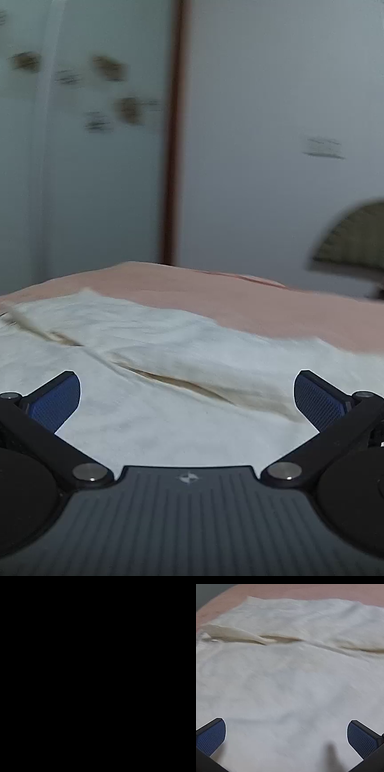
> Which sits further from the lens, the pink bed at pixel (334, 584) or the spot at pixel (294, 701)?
the pink bed at pixel (334, 584)
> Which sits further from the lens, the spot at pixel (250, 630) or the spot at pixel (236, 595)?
the spot at pixel (236, 595)
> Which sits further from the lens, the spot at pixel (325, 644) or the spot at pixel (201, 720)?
the spot at pixel (325, 644)
